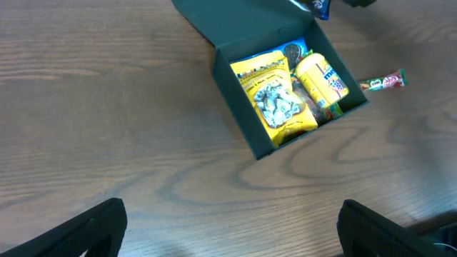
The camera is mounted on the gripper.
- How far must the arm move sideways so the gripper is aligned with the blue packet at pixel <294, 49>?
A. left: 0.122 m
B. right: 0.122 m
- B.
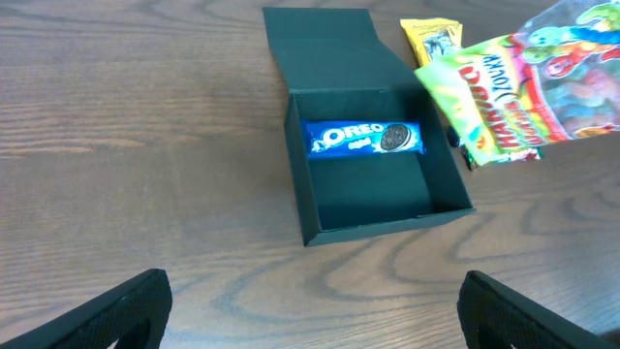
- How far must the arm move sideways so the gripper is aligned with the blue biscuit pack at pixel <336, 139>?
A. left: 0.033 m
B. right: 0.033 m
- B.
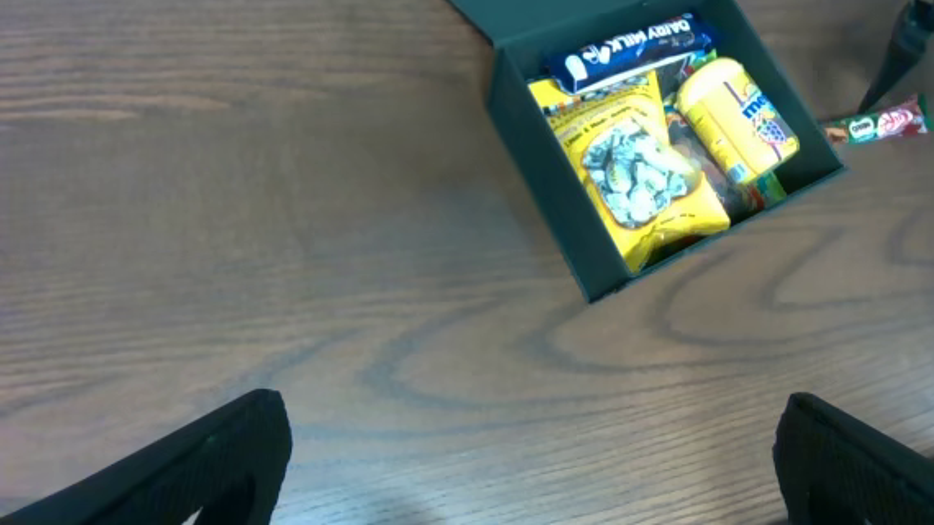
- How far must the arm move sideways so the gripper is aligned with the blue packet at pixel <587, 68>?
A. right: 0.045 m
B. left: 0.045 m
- A.
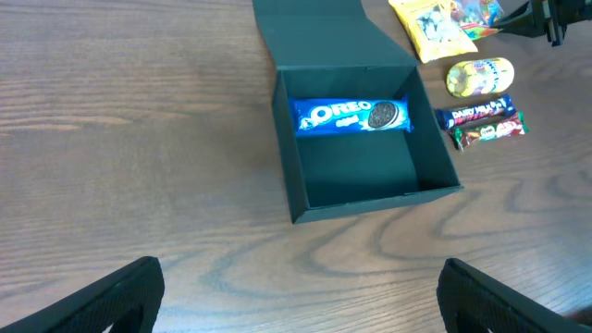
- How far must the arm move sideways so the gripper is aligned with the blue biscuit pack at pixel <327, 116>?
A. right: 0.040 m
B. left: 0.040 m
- A.
